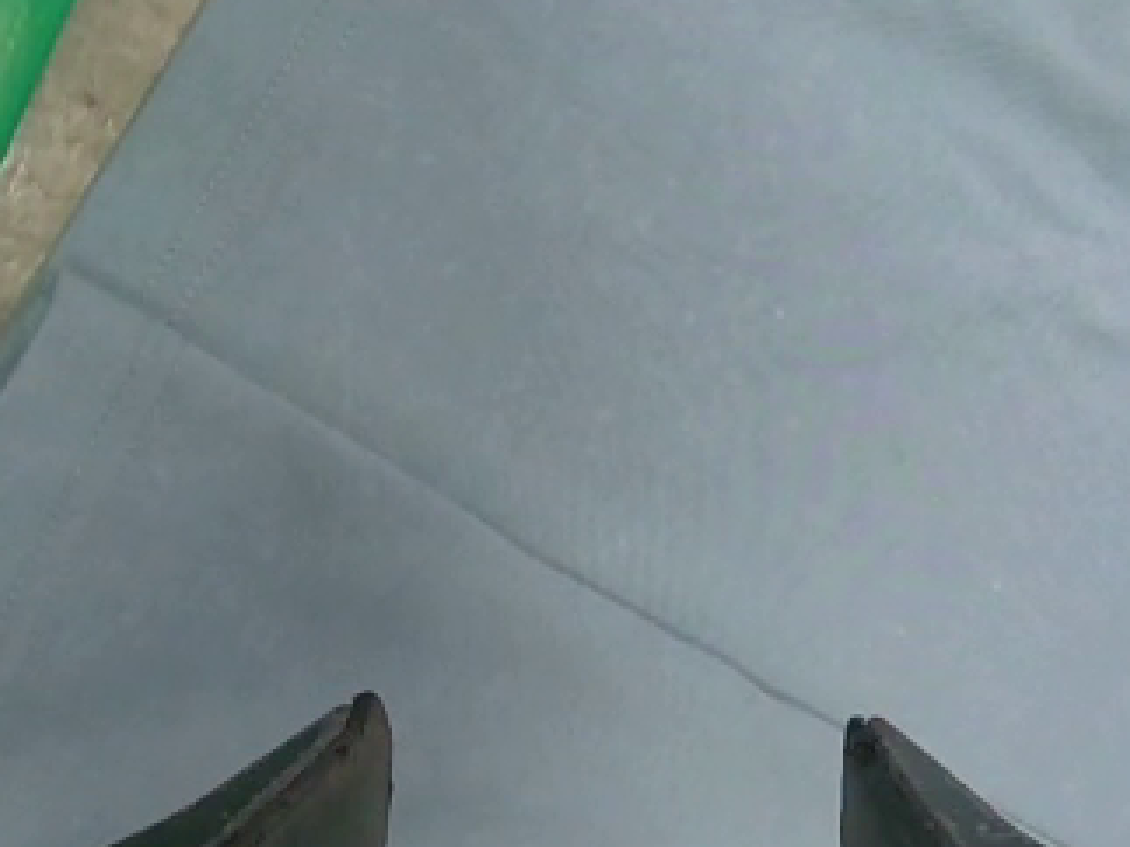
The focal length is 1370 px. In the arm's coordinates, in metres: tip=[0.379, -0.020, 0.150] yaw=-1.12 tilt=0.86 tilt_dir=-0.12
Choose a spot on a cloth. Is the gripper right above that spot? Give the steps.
Cloth: pixel (722, 264)
Spot straight below the gripper: (264, 551)
Gap right in the image ≈ 0.103 m
Gap up in the image ≈ 0.056 m
Image right, in the arm's axes = (cos(yaw), sin(yaw)) = (cos(-1.12), sin(-1.12)) = (0.436, -0.900)
Image up, in the arm's axes = (-sin(yaw), cos(yaw)) = (0.900, 0.436)
Move = gap right · image right + gap up · image up = 0.103 · (0.436, -0.900) + 0.056 · (0.900, 0.436) = (0.095, -0.068) m
Target = tip + move = (0.379, -0.020) + (0.095, -0.068) = (0.474, -0.088) m
Distance to move = √(0.095² + (-0.068)²) = 0.117 m
Lined up (within 0.02 m)? 0.117 ≥ 0.02, so no
